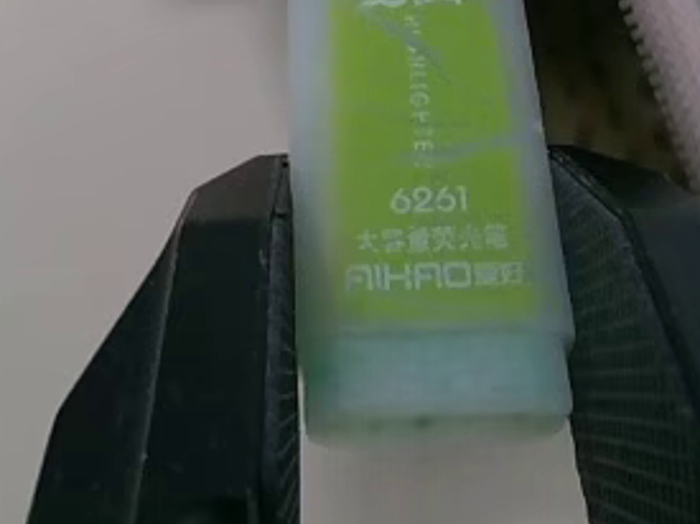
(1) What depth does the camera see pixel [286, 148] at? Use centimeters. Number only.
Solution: 14.9
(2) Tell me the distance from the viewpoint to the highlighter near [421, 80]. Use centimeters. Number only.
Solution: 9.3
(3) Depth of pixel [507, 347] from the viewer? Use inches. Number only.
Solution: 3.3
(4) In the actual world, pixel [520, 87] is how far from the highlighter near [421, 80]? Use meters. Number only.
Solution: 0.009
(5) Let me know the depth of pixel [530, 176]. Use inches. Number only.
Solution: 3.5
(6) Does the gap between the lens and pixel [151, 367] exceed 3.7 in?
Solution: nope
